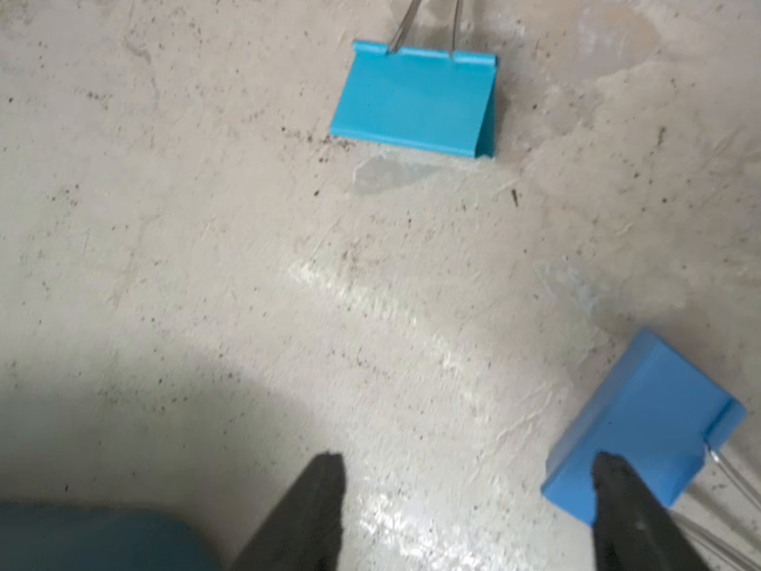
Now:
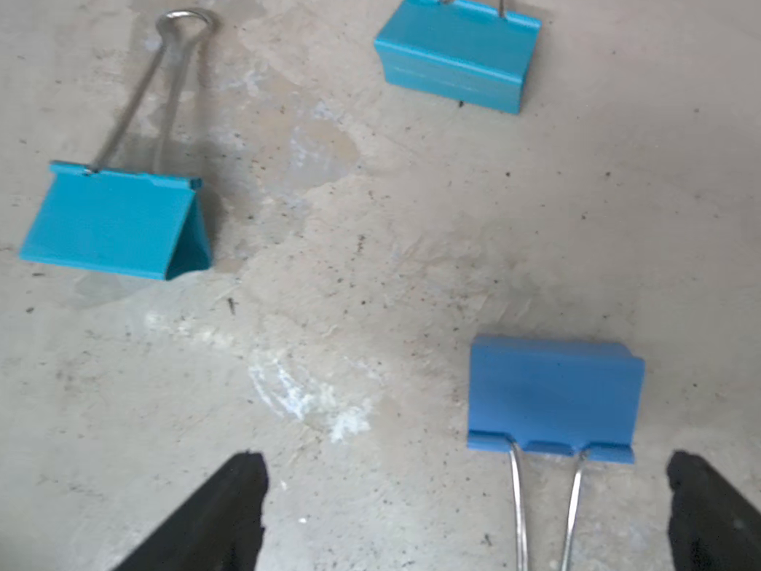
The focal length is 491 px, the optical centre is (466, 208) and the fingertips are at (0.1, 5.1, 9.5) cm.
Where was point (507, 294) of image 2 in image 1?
out of view
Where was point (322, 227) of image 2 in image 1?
[616, 118]
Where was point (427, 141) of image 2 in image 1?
[743, 22]
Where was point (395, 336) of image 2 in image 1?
[703, 239]
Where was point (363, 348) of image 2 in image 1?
[664, 250]
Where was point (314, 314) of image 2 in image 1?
[607, 210]
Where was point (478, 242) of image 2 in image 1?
out of view
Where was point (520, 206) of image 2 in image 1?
out of view
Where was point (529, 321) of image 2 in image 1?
out of view
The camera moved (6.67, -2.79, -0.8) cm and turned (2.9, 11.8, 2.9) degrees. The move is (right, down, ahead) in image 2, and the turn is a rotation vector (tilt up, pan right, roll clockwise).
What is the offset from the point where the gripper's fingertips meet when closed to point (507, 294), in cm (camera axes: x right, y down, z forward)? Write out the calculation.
Match in image 1: out of view, so can't triangulate
Depth by eye: about 17.2 cm
Right of the camera: about 1.4 cm
Down from the camera: about 2.8 cm
Offset = (right, down, depth) - fingertips = (1.4, 2.8, 17.2) - (0.1, 5.1, 9.5) = (1.3, -2.3, 7.7) cm
Would the fingertips close on that exact spot? no
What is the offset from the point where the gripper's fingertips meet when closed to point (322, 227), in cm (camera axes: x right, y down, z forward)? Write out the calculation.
Match in image 1: (616, 118)
Lens distortion: small
Corrected for the turn = (616, 118) rotated by (-2.9, -11.8, -2.9) degrees = (506, 142)
Disparity in x = 506 - 322 = 184 px
Pixels from centre = 506 - 466 = 40 px
Depth = (focal length * move right - pixels from centre * move ahead) / disparity = (491 * 6.67 - 40 * (-0.8)) / 184 = (3274.97 - (-32)) / 184 = 3306.97 / 184 = 18.0 cm
Right of the camera = (x - centre x) * depth / focal length = (322 - 466) * 18.0 / 491 = -5.3 cm
Down from the camera = (y - centre y) * depth / focal length = (227 - 208) * 18.0 / 491 = 0.7 cm
Offset = (right, down, depth) - fingertips = (-5.3, 0.7, 18.0) - (0.1, 5.1, 9.5) = (-5.4, -4.4, 8.5) cm
Would the fingertips close on that exact spot? no
